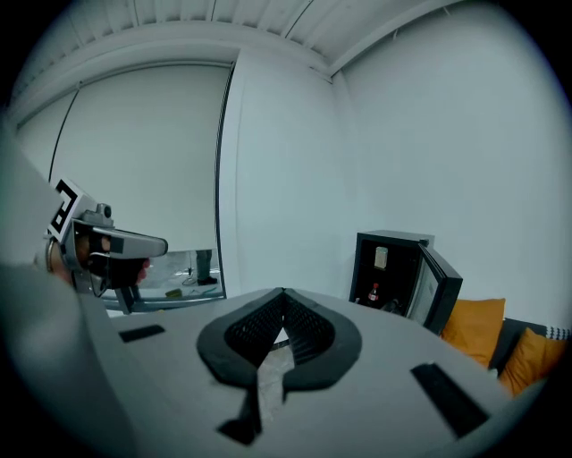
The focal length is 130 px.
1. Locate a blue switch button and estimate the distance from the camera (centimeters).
This image doesn't seem to have a blue switch button in it.
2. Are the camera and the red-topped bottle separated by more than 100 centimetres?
No.
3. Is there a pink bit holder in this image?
No.
